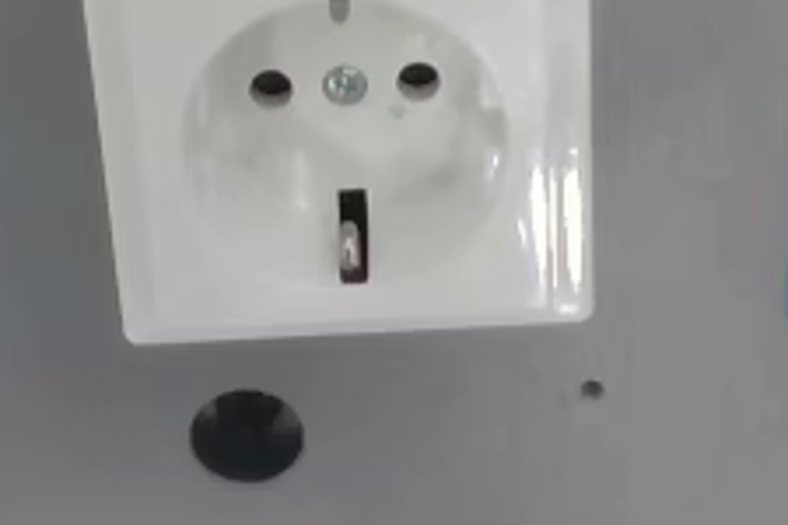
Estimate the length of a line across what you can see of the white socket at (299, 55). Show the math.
True size ~ 6.0 cm
Edge pixels: (92, 67), (585, 40)
Size in the image = sqrt((585 - 92)**2 + (67 - 40)**2) = 494 px
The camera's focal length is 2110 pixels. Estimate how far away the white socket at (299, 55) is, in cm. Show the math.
Depth = focal length * true size / size in the image = 2110 * 6.0 / 494 = 25.6 cm
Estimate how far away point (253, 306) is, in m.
0.27
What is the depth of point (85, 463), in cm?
33.9
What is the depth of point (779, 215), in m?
0.32
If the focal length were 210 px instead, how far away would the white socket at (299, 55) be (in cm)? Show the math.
Depth = focal length * true size / size in the image = 210 * 6.0 / 494 = 2.6 cm
